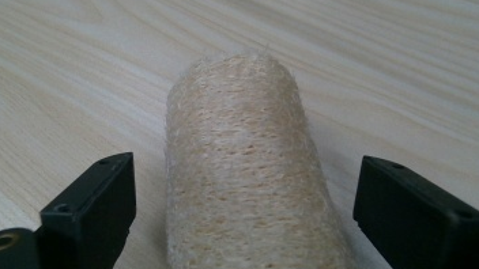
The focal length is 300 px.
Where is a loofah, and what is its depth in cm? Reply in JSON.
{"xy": [259, 258], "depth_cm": 6.1}
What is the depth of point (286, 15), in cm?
16.1
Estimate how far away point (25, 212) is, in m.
0.11
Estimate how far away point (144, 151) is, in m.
0.12
